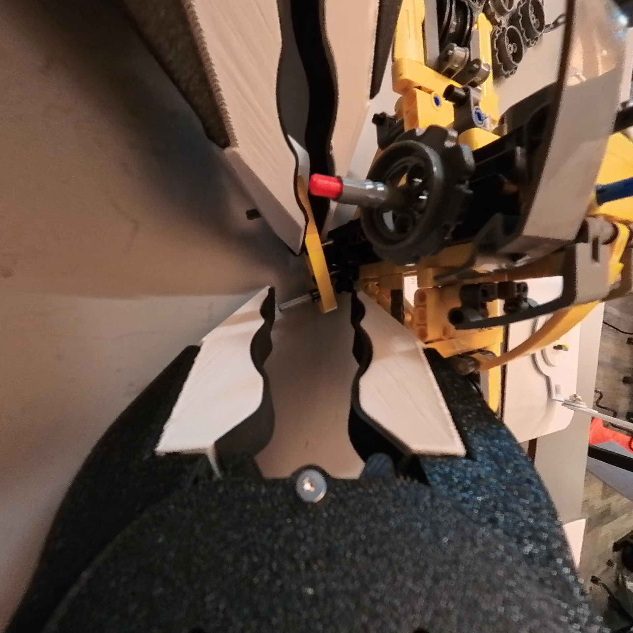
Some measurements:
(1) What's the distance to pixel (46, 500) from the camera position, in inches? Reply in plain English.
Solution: The depth is 4.4 inches.
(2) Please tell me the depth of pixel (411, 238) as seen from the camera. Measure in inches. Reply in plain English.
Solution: 3.0 inches from the camera.
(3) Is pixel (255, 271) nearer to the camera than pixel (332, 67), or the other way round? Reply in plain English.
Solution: pixel (332, 67)
